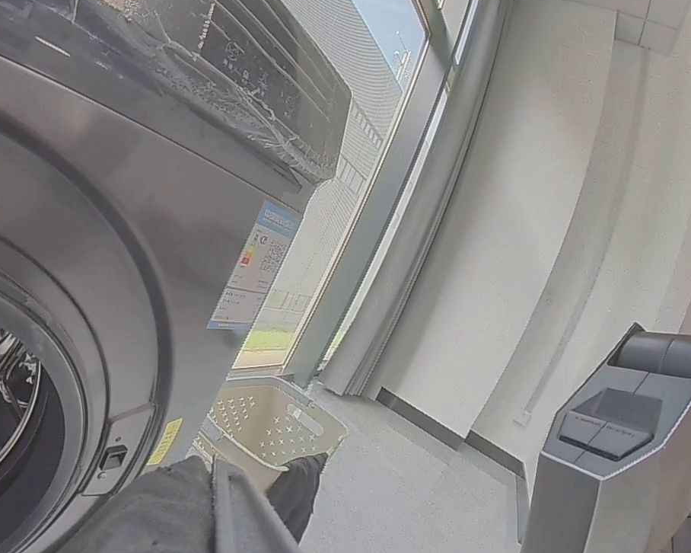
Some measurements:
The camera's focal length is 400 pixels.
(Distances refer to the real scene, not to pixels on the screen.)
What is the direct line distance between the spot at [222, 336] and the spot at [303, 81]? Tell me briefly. roughly 0.216 m
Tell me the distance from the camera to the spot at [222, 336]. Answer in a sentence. It's about 0.325 m away.
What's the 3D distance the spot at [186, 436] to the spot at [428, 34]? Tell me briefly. Close to 2.266 m.
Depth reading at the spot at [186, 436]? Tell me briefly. 0.349 m.
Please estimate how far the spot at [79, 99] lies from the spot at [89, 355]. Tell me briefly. Around 0.163 m.
